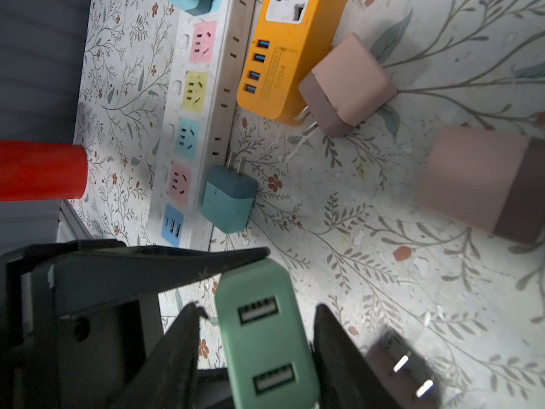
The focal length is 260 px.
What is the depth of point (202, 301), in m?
0.278
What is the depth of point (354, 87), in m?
0.154
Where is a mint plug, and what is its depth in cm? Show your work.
Position in the image: (266, 346)
Endpoints: (223, 346), (304, 329)
Apparent span = sqrt((304 - 223)**2 + (346 - 329)**2) = 83 px
Physical span ~ 2.5 cm
Depth = focal length * physical span / apparent span = 260 * 2.5 / 83 = 7.8 cm
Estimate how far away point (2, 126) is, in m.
0.524
